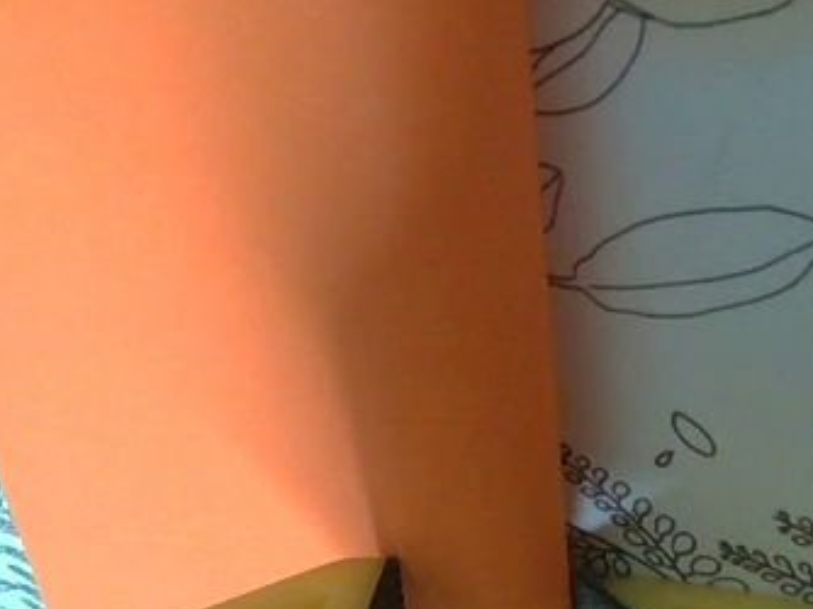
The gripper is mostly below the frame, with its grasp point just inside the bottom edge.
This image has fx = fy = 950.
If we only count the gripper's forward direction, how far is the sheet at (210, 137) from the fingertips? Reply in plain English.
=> Along where the gripper points, the separation between its tips and the sheet at (210, 137) is 10 millimeters.
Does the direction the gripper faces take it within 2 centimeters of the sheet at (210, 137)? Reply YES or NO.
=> NO
